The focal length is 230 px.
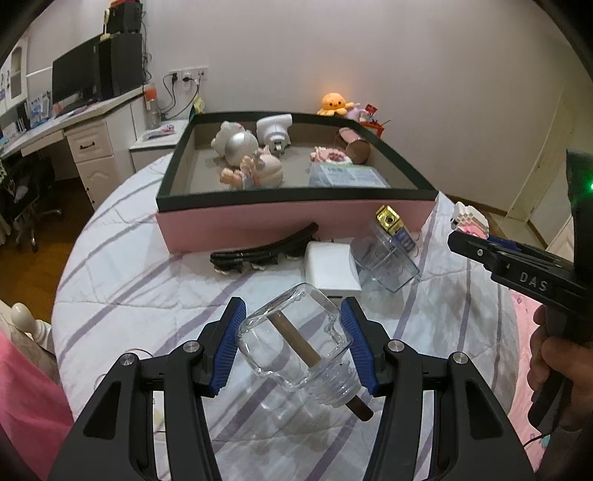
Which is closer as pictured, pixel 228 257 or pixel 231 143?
pixel 228 257

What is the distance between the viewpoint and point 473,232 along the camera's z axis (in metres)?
0.153

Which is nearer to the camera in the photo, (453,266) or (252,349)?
(252,349)

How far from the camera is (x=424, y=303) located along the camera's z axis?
18.0 centimetres

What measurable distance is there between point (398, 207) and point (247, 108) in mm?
1320

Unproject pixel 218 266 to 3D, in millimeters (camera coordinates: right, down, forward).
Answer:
(-56, 18, 170)

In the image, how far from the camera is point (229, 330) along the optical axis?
8.7 centimetres

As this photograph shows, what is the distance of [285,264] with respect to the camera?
0.636 feet

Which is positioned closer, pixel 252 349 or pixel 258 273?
pixel 252 349

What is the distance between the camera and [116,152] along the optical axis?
2.624 feet

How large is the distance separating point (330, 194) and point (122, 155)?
1.192 meters

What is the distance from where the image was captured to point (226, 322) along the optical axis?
9.0cm

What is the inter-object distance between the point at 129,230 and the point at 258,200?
0.144m

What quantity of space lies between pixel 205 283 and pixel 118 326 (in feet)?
0.269

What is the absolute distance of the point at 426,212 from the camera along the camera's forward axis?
0.748 feet

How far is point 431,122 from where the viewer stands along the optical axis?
1291mm

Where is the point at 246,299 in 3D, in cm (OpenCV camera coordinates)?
(-3.3, 4.2, 16.5)

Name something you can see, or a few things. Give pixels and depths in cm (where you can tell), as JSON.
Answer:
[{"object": "clear glass bottle", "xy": [297, 343]}, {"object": "pink box", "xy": [281, 222], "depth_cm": 19.0}, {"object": "clear plastic container", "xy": [387, 258]}, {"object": "black hair clip", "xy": [263, 251], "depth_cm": 18.2}, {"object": "white adapter", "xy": [330, 268], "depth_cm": 17.3}]
